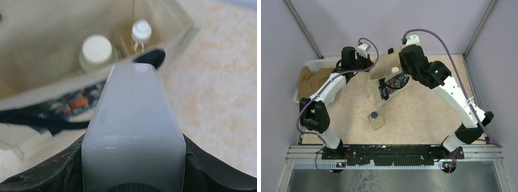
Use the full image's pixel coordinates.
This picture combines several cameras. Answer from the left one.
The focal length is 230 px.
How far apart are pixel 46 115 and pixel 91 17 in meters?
0.174

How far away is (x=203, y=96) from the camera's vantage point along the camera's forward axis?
1.760 ft

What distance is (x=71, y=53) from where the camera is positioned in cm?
45.6

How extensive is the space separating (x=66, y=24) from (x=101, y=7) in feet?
0.202

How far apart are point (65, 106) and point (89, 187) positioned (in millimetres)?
259

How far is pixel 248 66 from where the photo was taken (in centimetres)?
56.3

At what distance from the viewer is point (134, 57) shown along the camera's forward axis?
0.281 metres

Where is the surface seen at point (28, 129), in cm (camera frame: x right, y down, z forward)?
(-16.4, 5.6, 39.2)

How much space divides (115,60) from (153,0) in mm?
116

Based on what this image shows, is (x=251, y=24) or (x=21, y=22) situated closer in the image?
(x=21, y=22)

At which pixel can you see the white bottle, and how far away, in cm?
[132,134], 10.0 cm

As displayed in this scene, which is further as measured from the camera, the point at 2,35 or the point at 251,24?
the point at 251,24

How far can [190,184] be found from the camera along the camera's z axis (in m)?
0.091

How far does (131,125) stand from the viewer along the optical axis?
0.108 metres

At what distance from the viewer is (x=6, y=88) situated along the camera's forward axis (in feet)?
1.367

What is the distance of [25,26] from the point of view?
345 millimetres

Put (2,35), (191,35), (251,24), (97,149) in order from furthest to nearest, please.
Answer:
(251,24)
(2,35)
(191,35)
(97,149)

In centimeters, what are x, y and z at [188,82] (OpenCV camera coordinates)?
(14.3, -3.1, 54.3)

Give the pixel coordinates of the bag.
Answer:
(40, 22)
